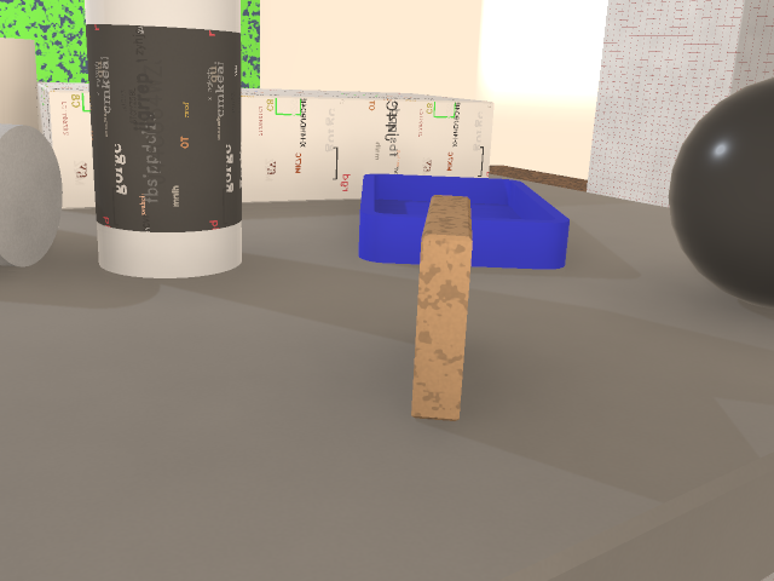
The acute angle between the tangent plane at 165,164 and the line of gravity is 0°.
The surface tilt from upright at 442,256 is 0°.
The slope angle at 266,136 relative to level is 90°.
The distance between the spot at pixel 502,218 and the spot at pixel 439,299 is 211 millimetres.
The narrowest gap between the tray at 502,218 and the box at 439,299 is 81 millimetres.
